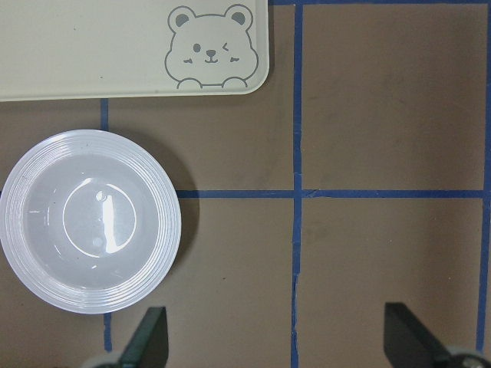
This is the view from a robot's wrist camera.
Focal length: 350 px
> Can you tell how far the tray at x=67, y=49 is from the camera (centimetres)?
43.9
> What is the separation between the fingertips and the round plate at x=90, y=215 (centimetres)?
35.7
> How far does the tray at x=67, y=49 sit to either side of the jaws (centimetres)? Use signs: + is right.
-23.7
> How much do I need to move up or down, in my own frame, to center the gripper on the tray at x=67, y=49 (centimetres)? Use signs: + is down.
-19.9
